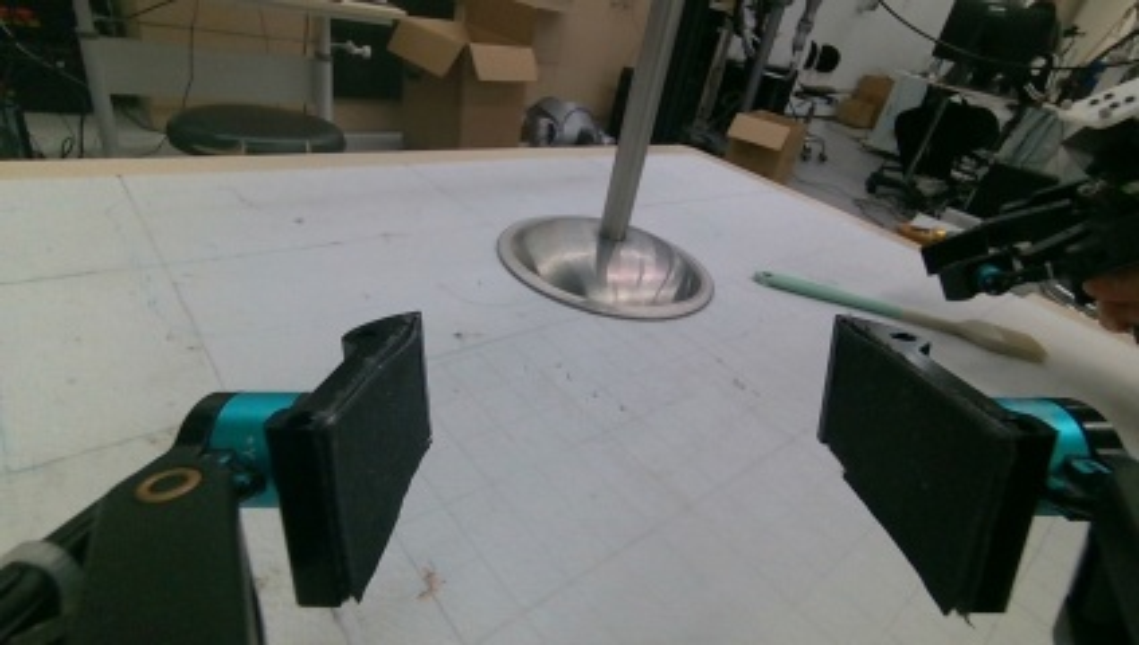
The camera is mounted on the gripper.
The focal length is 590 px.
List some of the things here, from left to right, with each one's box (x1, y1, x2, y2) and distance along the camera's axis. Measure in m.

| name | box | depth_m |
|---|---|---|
| black round stool | [167, 105, 347, 156] | 1.064 |
| cardboard box | [390, 0, 537, 150] | 2.123 |
| metal pole stand | [497, 0, 712, 320] | 0.379 |
| cardboard box | [725, 110, 806, 183] | 2.794 |
| office chair | [792, 43, 841, 164] | 3.484 |
| cardboard box | [835, 97, 881, 129] | 3.862 |
| cardboard box | [854, 75, 895, 108] | 3.710 |
| office chair | [865, 99, 999, 210] | 3.182 |
| black computer monitor | [970, 3, 1058, 91] | 2.943 |

